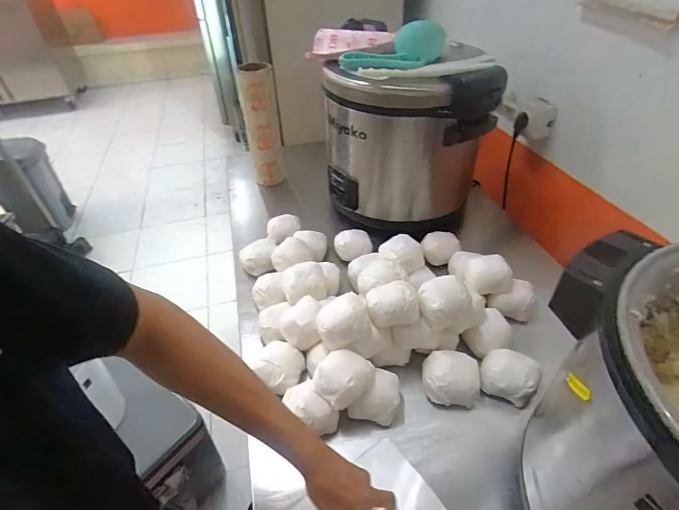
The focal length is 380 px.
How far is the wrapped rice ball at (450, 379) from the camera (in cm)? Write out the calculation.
Opposite edges: (449, 350), (449, 406)
Physical size ≈ 9.1 cm
Apparent size = 406 - 350 = 56 px
Distance = focal length * physical size / apparent size = 380 * 9.1 / 56 = 61.8 cm
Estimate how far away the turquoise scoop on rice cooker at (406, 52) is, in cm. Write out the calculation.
Opposite edges: (346, 71), (441, 26)
Physical size ≈ 20.5 cm
Apparent size = sqrt((441 - 346)^2 + (71 - 26)^2) = 105 px
Distance = focal length * physical size / apparent size = 380 * 20.5 / 105 = 74.2 cm
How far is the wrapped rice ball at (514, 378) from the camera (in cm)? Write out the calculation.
Opposite edges: (480, 363), (538, 388)
Physical size ≈ 10.2 cm
Apparent size = sqrt((538 - 480)^2 + (388 - 363)^2) = 63 px
Distance = focal length * physical size / apparent size = 380 * 10.2 / 63 = 61.5 cm
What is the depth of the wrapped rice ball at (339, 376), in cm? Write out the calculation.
Opposite edges: (362, 356), (322, 397)
Physical size ≈ 8.7 cm
Apparent size = sqrt((362 - 322)^2 + (397 - 356)^2) = 57 px
Distance = focal length * physical size / apparent size = 380 * 8.7 / 57 = 58.0 cm
